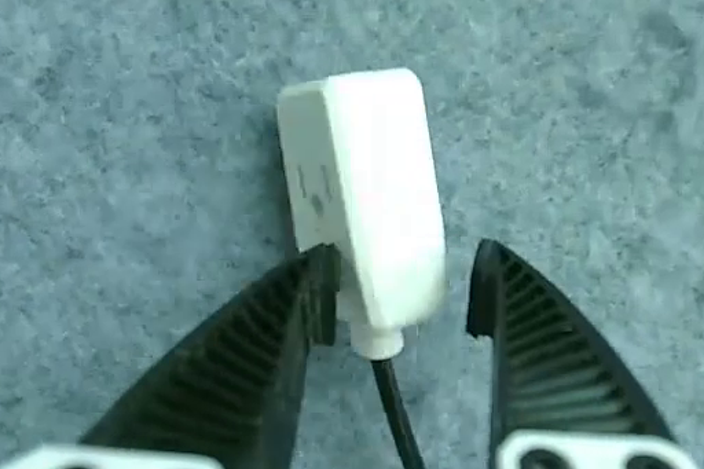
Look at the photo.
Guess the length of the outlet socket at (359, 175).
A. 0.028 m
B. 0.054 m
B
